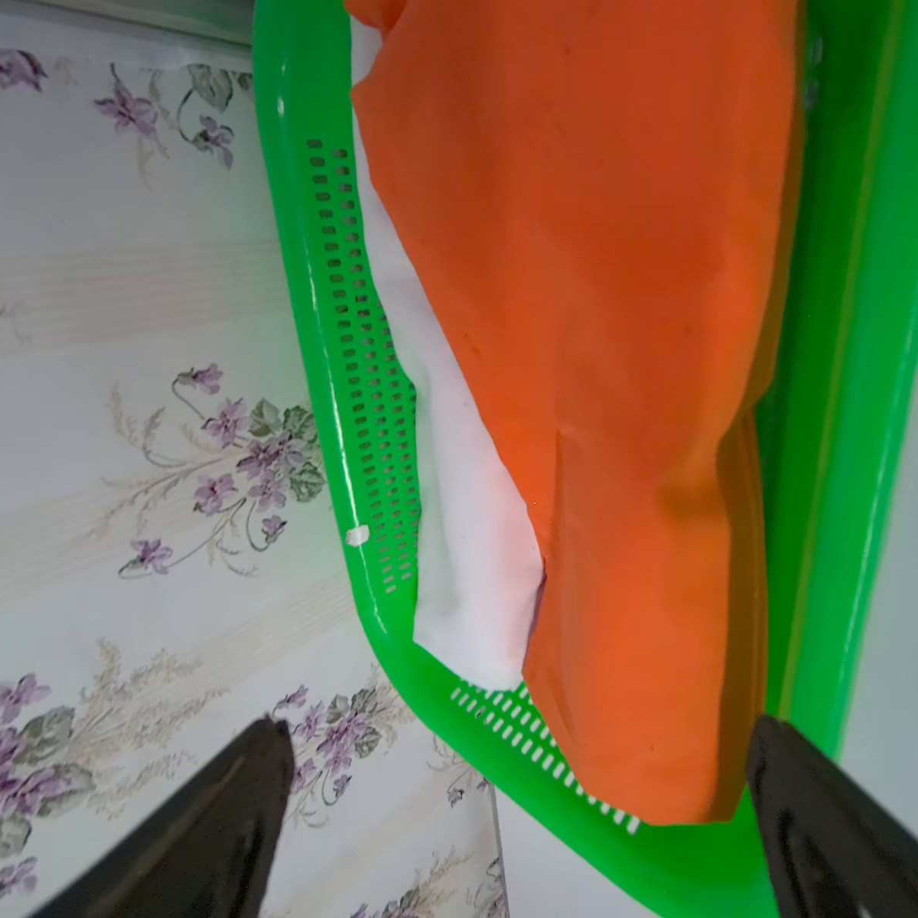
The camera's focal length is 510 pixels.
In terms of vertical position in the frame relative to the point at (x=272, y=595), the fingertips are further down.
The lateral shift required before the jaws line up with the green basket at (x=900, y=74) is 78mm right.
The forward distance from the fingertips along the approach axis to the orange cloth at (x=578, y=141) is 86mm.
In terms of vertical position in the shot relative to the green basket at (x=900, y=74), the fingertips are further down.
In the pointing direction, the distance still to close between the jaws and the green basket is 61mm.
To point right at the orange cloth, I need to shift 17mm right and 96mm up.
